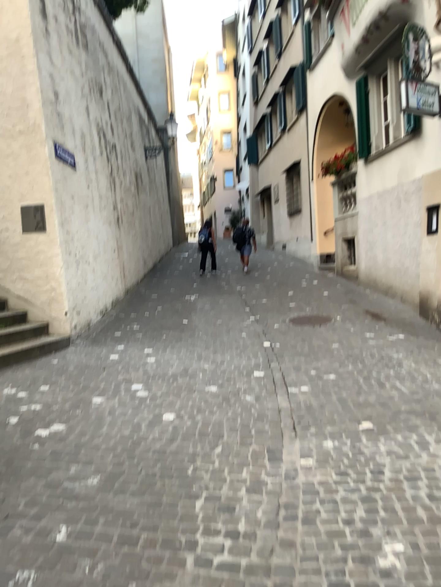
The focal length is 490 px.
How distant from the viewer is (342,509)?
7.66ft

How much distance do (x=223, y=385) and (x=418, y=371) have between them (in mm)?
1770

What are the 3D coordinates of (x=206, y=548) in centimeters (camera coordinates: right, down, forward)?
(-5, 112, 209)

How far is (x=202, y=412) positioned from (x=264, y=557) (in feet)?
5.62

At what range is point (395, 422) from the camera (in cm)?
334

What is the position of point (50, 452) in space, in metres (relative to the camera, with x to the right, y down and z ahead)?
(-1.05, 1.02, 3.03)

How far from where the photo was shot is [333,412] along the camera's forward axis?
11.9ft

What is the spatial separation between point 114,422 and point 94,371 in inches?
52.9

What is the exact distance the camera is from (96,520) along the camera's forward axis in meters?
2.30

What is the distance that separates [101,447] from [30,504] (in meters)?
0.68

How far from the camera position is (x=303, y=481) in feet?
8.60

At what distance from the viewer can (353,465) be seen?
276 cm

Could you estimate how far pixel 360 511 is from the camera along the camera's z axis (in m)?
2.31

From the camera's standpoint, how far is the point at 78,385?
170 inches

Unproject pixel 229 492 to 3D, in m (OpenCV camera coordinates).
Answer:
(0.05, 1.07, 2.54)

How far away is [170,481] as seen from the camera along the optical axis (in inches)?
105
